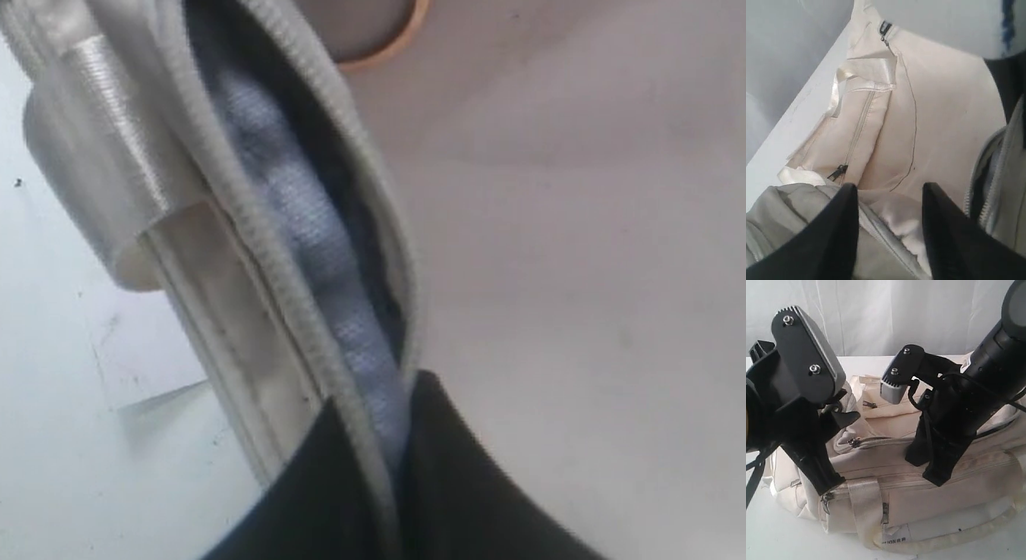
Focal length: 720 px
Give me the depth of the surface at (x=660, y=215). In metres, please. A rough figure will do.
about 0.28 m

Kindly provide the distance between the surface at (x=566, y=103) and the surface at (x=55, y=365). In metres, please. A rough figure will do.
about 0.22 m

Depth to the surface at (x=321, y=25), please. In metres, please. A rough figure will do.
about 0.26 m

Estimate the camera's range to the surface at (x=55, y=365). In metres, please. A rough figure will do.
about 0.29 m

